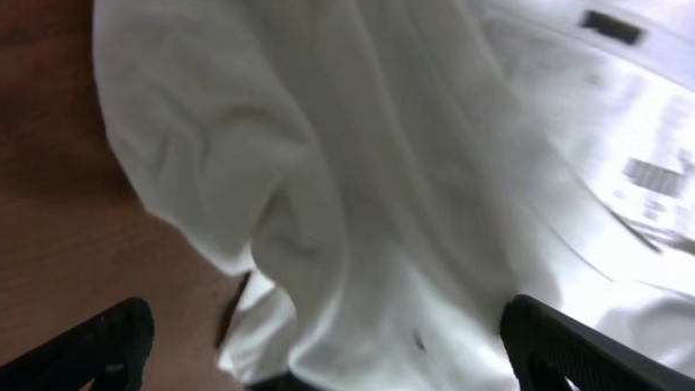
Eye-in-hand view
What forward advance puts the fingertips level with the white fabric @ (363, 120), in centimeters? 5
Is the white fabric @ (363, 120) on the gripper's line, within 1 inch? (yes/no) No.
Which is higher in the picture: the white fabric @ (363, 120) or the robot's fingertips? The white fabric @ (363, 120).
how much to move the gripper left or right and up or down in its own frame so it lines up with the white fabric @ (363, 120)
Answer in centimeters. right by 1; up by 4
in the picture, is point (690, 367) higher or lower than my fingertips Lower.
